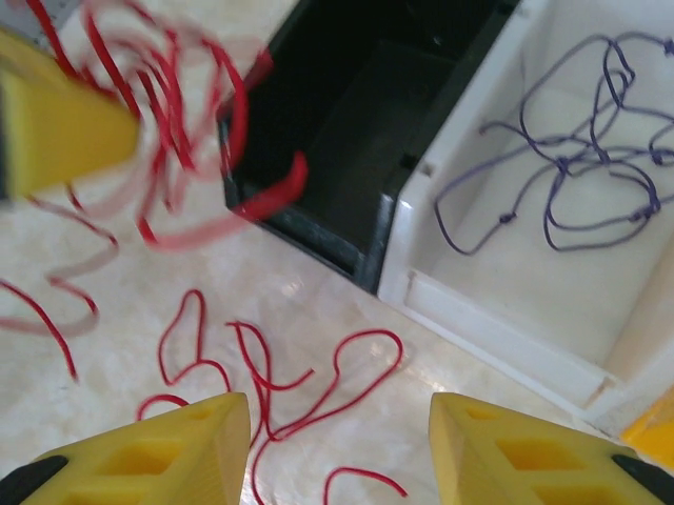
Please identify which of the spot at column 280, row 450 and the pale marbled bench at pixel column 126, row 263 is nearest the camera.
The spot at column 280, row 450, by the look of it.
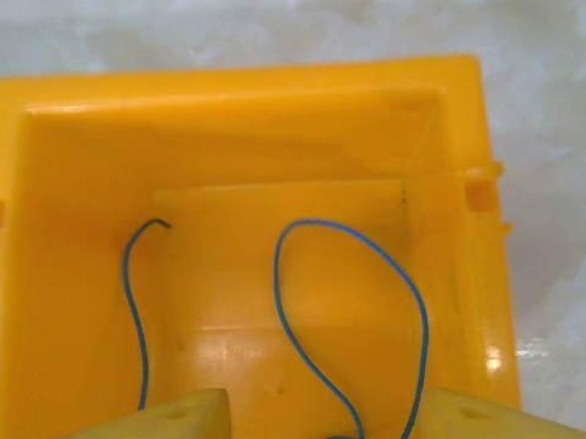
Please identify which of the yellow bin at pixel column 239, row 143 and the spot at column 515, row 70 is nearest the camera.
The yellow bin at pixel column 239, row 143, by the look of it.
